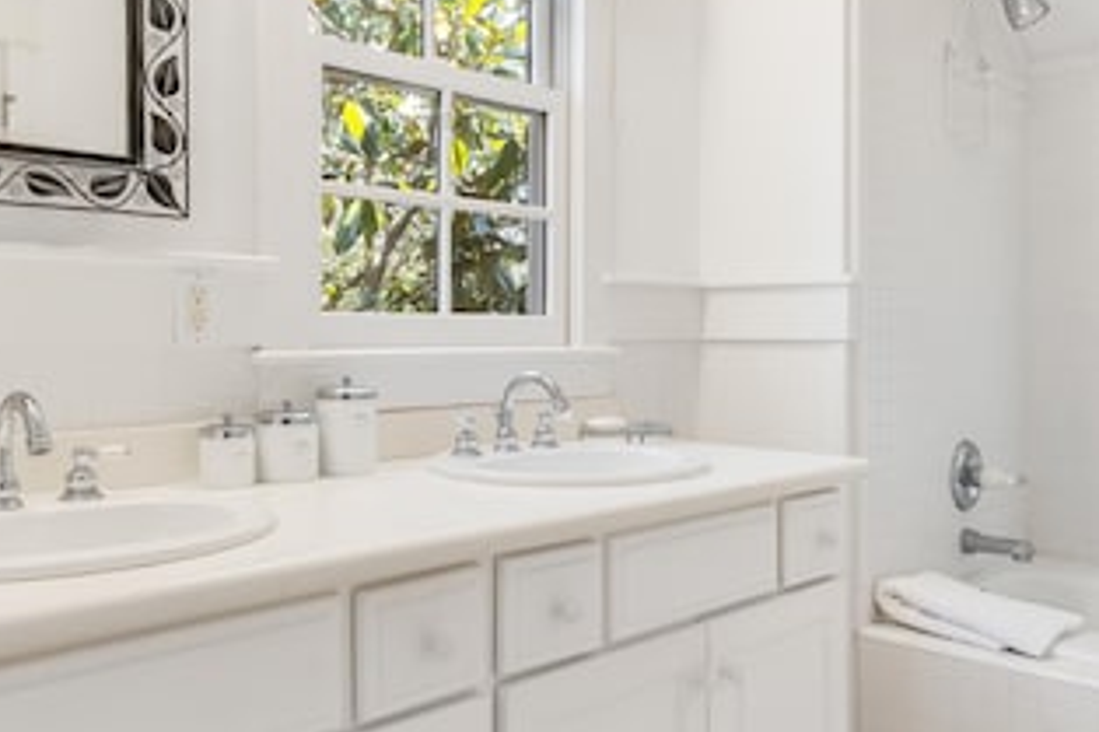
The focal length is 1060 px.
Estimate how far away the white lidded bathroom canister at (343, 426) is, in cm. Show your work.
Edges: (344, 378), (352, 476)
Physical size ≈ 15.8 cm
Size in the image = √((352 - 344)² + (476 - 378)²) = 98 px
Depth = focal length · physical size / size in the image = 1060 · 15.8 / 98 = 170.9 cm
